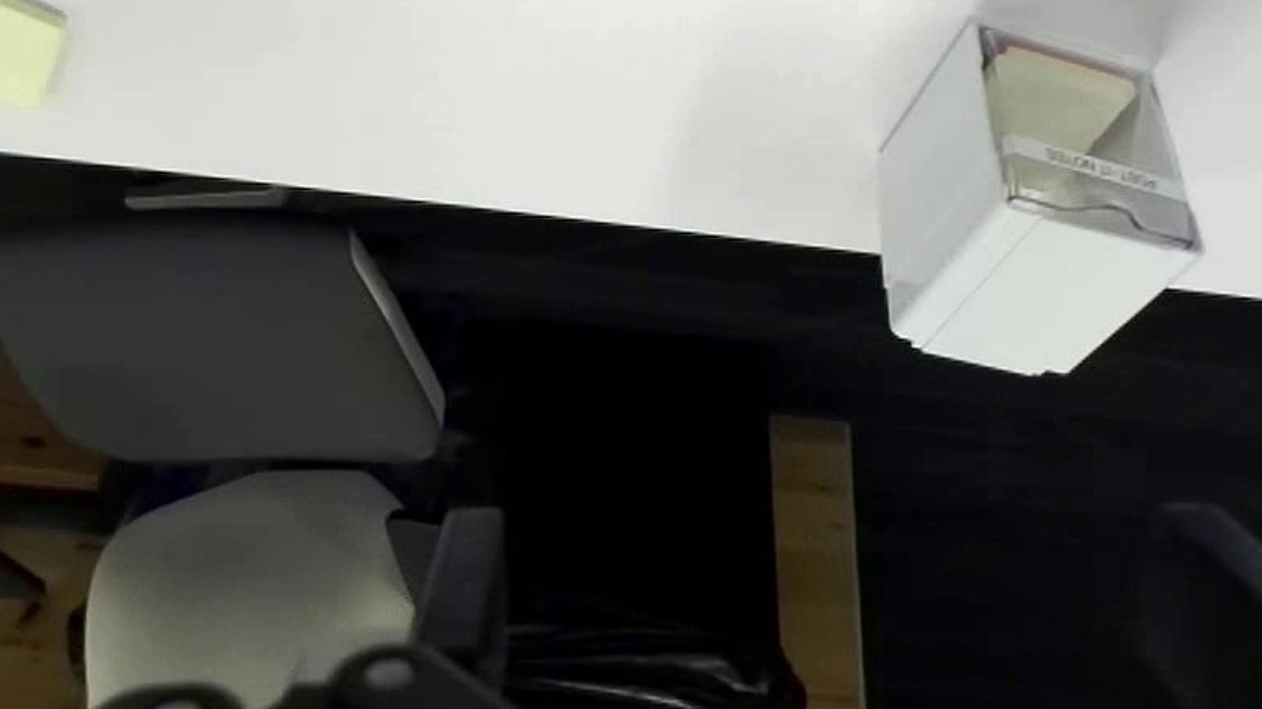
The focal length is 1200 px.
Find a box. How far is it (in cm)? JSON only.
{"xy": [1035, 215], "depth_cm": 57.6}
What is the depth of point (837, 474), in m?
2.363
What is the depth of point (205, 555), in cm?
159.8
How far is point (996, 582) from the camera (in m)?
2.843
